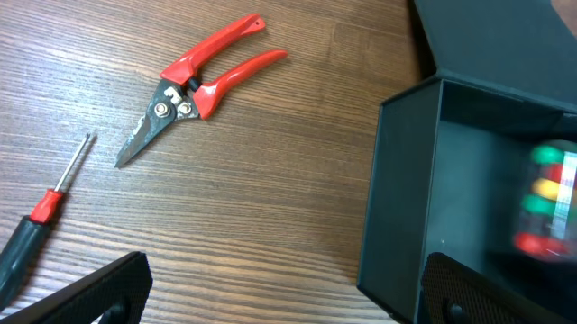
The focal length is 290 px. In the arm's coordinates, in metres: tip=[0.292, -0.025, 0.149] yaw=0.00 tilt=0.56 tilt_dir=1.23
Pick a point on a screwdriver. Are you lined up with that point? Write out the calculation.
Screwdriver: pixel (24, 243)
Spot straight below the gripper: (249, 213)
Gap right in the picture: about -0.162 m
Gap up in the picture: about -0.019 m
Picture right, in the arm's axes = (cos(yaw), sin(yaw)) = (cos(0.00), sin(0.00)) = (1.000, 0.000)
Picture up, in the arm's axes = (-sin(yaw), cos(yaw)) = (0.000, 1.000)
Move = gap right * picture right + gap up * picture up = -0.162 * (1.000, 0.000) + (-0.019) * (0.000, 1.000) = (-0.162, -0.019) m
New position = tip + move = (0.292, -0.025) + (-0.162, -0.019) = (0.130, -0.044) m
Distance to move = sqrt((-0.162)^2 + (-0.019)^2) = 0.163 m
Lined up (within 0.02 m)? 0.163 >= 0.02, so no
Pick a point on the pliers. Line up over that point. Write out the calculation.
Pliers: pixel (185, 99)
Spot straight below the gripper: (249, 213)
Gap right in the picture: about -0.055 m
Gap up in the picture: about 0.094 m
Picture right, in the arm's axes = (cos(yaw), sin(yaw)) = (cos(0.00), sin(0.00)) = (1.000, 0.000)
Picture up, in the arm's axes = (-sin(yaw), cos(yaw)) = (0.000, 1.000)
Move = gap right * picture right + gap up * picture up = -0.055 * (1.000, 0.000) + 0.094 * (0.000, 1.000) = (-0.055, 0.094) m
New position = tip + move = (0.292, -0.025) + (-0.055, 0.094) = (0.237, 0.069) m
Distance to move = sqrt((-0.055)^2 + 0.094^2) = 0.109 m
Lined up before moving (within 0.02 m)? 0.109 >= 0.02, so no
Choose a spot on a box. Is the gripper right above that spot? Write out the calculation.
Box: pixel (463, 125)
Spot straight below the gripper: (249, 213)
Gap right in the picture: about 0.220 m
Gap up in the picture: about 0.088 m
Picture right, in the arm's axes = (cos(yaw), sin(yaw)) = (cos(0.00), sin(0.00)) = (1.000, 0.000)
Picture up, in the arm's axes = (-sin(yaw), cos(yaw)) = (0.000, 1.000)
Move = gap right * picture right + gap up * picture up = 0.220 * (1.000, 0.000) + 0.088 * (0.000, 1.000) = (0.220, 0.088) m
New position = tip + move = (0.292, -0.025) + (0.220, 0.088) = (0.512, 0.063) m
Distance to move = sqrt(0.220^2 + 0.088^2) = 0.237 m
Lined up (within 0.02 m)? 0.237 >= 0.02, so no
